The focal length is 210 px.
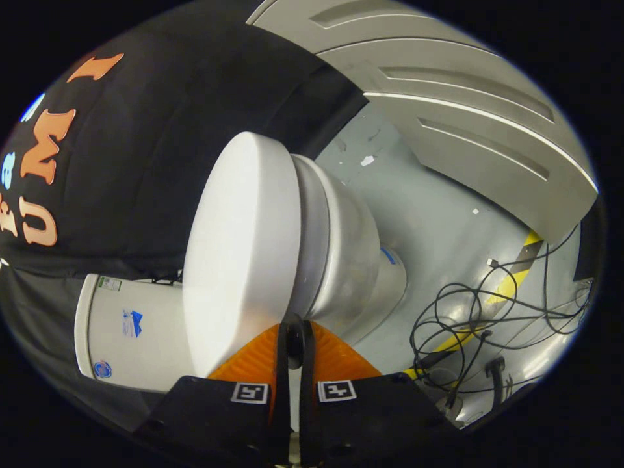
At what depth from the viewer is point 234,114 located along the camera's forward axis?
0.54 meters

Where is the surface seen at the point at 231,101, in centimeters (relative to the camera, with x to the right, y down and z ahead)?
(-23.5, -47.6, 50.2)

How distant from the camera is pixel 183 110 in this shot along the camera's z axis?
44.7 centimetres

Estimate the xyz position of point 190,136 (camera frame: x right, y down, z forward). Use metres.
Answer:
(-0.372, -0.360, 0.526)

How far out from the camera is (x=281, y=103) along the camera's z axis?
581 mm

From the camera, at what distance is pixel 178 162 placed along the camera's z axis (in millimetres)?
565

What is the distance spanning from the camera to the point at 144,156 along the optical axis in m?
0.48

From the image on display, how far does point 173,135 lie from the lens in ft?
1.61

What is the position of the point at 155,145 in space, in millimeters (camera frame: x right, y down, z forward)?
(-480, -332, 479)

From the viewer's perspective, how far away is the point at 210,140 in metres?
0.57

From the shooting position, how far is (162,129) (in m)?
0.46

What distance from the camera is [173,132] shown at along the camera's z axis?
0.48 m
